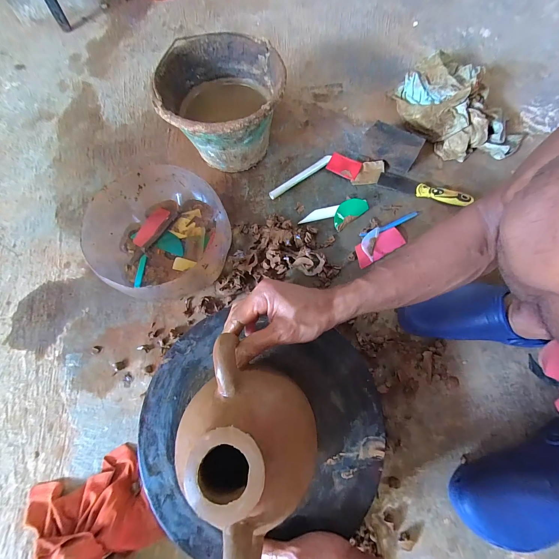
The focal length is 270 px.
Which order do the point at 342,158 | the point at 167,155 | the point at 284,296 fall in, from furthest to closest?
the point at 167,155
the point at 342,158
the point at 284,296

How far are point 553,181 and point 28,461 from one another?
75.2cm

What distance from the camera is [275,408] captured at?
25.0 cm

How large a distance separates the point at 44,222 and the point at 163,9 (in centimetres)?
83.6

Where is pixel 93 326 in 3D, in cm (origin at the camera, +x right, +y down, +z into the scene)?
(-36.8, 9.3, 52.7)

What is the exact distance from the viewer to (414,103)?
2.040 ft

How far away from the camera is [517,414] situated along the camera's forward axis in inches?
17.48

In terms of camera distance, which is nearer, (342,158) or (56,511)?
(56,511)

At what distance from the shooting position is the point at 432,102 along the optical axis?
60.0cm

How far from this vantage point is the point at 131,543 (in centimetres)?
37.8

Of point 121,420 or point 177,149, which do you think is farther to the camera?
point 177,149

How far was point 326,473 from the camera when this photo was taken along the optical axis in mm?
353

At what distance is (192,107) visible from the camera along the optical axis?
604mm

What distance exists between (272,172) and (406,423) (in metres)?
0.576

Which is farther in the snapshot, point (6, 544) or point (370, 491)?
point (6, 544)

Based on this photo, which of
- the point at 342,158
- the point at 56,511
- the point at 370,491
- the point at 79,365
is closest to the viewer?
the point at 370,491

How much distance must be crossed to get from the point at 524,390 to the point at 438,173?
455 mm

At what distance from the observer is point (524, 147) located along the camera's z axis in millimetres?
584

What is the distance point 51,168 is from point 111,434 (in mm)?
657

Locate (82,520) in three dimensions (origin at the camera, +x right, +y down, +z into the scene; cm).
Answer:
(-29.7, 36.4, 40.1)

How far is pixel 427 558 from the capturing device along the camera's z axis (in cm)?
39.3

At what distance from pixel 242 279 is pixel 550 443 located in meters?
0.539

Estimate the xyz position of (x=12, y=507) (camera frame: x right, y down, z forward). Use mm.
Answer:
(-437, 373, 435)
